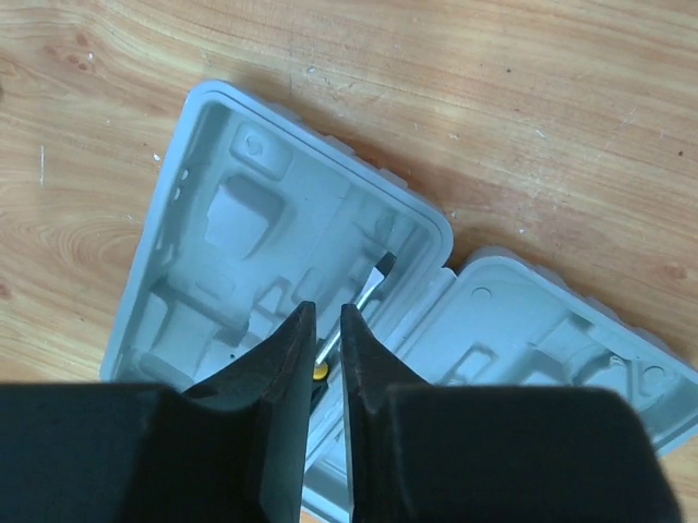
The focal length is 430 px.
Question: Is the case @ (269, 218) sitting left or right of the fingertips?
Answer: left

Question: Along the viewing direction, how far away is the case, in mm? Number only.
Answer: 187

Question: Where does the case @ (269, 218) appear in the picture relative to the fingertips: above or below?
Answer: above

